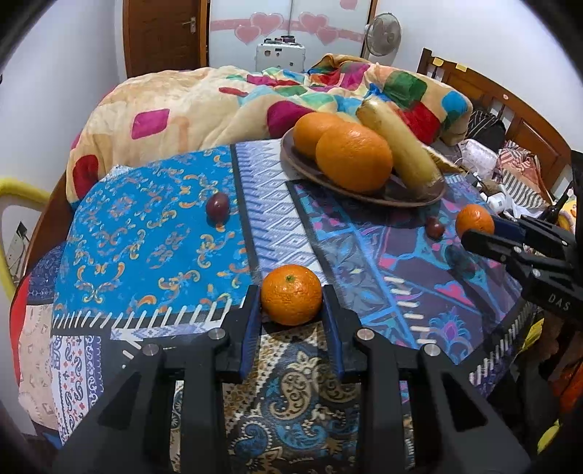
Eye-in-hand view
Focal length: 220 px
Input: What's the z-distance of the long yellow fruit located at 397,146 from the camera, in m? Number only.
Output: 0.172
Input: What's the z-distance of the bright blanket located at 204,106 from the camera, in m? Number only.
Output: 0.410
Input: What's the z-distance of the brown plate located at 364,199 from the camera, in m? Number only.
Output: 0.171
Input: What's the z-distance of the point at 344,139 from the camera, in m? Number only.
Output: 0.154
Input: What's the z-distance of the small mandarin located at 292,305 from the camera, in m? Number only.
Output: 0.106
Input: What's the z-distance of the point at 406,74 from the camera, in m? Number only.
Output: 0.544
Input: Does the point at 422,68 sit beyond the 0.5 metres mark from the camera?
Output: Yes.
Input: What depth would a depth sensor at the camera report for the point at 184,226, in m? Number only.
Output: 0.167
